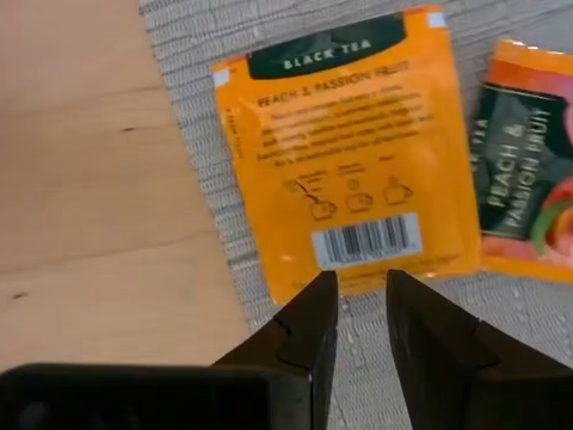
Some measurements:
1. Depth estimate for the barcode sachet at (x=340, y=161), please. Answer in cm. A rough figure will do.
11 centimetres.
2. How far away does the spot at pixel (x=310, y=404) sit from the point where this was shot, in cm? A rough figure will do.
6 centimetres.
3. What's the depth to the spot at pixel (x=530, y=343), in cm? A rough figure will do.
12 centimetres.
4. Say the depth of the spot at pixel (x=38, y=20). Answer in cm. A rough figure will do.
12 centimetres.
